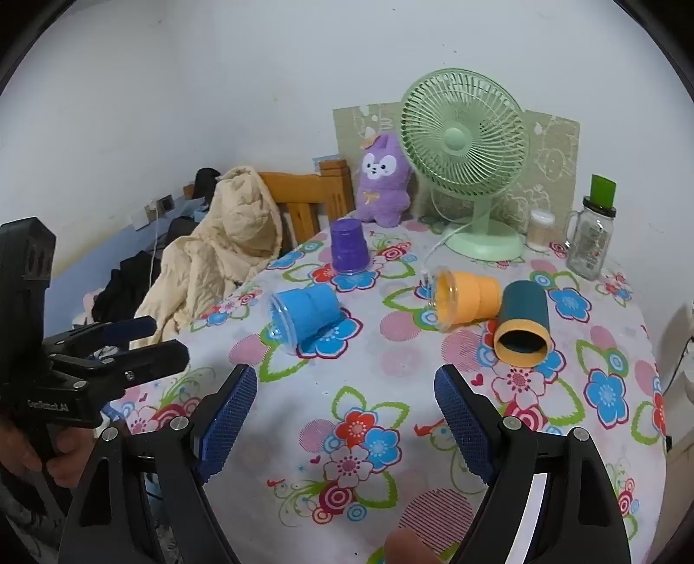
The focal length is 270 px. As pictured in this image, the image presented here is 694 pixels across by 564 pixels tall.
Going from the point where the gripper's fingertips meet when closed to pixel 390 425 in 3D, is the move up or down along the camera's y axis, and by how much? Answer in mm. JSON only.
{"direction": "down", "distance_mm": 84}

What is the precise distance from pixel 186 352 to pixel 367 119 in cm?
64.9

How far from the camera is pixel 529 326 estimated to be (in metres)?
0.223

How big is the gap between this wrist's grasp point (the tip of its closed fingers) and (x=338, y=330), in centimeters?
21.5

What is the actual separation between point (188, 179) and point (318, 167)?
83.1 cm

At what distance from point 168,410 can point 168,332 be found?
0.948 ft

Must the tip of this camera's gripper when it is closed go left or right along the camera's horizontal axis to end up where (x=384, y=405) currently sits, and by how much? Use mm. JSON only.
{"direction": "right", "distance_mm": 38}

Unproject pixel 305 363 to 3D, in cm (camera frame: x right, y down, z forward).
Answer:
(-4.6, 7.8, 30.7)

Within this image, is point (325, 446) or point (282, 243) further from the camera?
point (282, 243)

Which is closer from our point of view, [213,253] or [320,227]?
[213,253]

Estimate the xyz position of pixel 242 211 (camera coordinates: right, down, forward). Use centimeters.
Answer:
(-29.6, -24.9, 70.8)

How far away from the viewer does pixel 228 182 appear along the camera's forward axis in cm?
72.0

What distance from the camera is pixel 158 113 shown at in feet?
3.041

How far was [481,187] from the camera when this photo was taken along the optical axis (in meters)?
0.350

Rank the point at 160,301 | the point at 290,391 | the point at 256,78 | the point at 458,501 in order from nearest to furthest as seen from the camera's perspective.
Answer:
the point at 458,501 → the point at 290,391 → the point at 160,301 → the point at 256,78

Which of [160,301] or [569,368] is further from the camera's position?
[160,301]

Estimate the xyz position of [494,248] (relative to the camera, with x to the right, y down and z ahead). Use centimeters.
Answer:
(27.2, -8.7, 42.6)

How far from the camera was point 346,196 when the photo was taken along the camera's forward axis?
0.682m

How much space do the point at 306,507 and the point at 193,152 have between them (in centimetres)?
132.5

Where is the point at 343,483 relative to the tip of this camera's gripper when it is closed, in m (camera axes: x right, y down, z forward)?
(-0.002, 0.121, 0.058)

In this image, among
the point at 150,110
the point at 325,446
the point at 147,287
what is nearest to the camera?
the point at 325,446

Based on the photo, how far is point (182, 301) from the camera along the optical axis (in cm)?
53.4

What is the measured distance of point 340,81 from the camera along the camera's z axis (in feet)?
1.692

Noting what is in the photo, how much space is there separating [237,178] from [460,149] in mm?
695

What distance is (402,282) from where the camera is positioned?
411 mm

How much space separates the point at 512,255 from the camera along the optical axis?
421 mm

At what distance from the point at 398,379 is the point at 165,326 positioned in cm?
50.7
